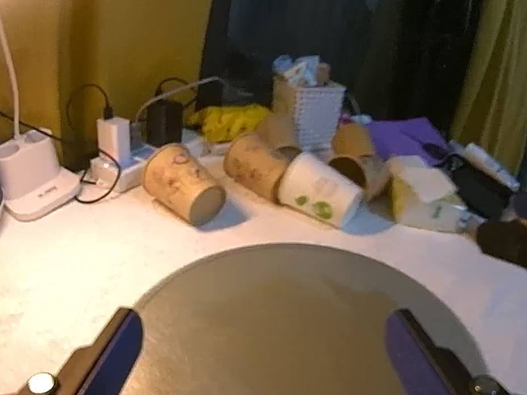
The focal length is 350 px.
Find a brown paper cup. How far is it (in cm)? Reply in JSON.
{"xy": [176, 179], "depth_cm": 36.7}
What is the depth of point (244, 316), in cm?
28.2
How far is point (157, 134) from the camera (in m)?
0.482
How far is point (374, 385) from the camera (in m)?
0.231
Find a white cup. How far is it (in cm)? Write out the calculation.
Pixel: (315, 189)
Edges: (284, 172), (357, 207)
Size in pixels = √((357 - 284)² + (207 - 172)²) = 81 px
Actual size ≈ 9.3 cm
Depth = focal length × actual size / size in pixels = 350 × 9.3 / 81 = 40.2 cm
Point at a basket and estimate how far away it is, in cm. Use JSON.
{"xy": [315, 107], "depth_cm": 55.8}
